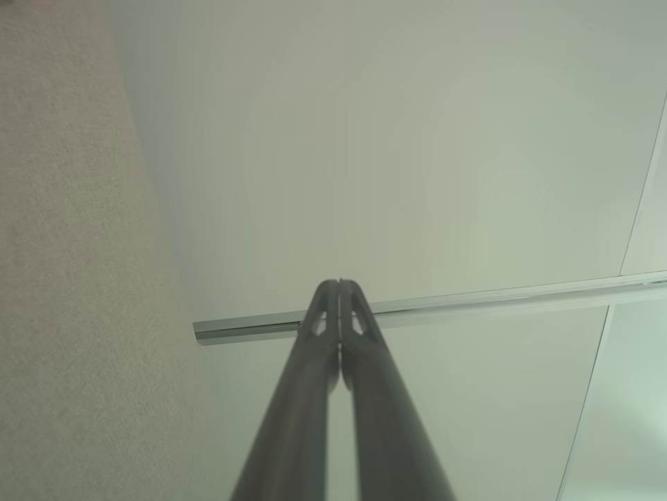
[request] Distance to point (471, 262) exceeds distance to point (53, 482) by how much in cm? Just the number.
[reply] 56.7
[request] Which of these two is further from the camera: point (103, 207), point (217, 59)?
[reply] point (217, 59)
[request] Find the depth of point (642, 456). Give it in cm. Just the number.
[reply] 102.3
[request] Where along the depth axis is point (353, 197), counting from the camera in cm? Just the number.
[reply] 68.2
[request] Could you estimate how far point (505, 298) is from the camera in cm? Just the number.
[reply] 79.2
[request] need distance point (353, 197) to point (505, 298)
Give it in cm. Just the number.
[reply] 44.0
